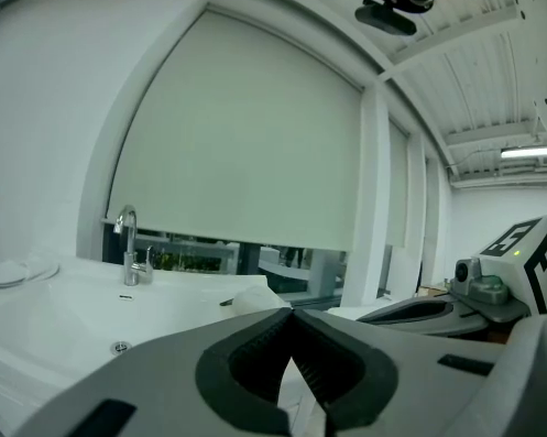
[request] is the pale roller blind at (243, 146) nearer to camera compared to point (415, 175)
(yes/no)
[reply] yes
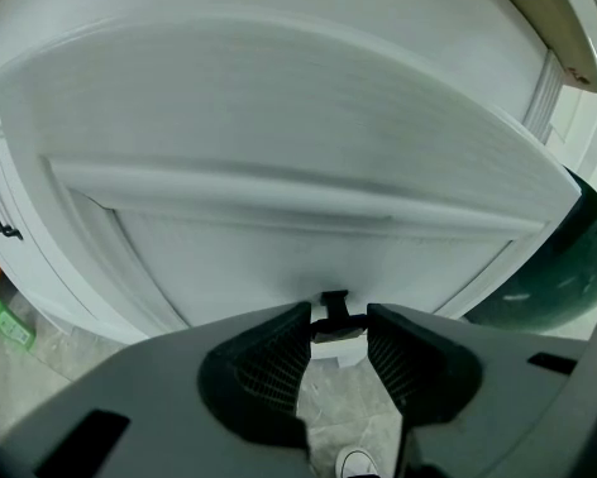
[request] is point (350, 324) nearer to camera compared to point (497, 318)
(yes/no)
[reply] yes
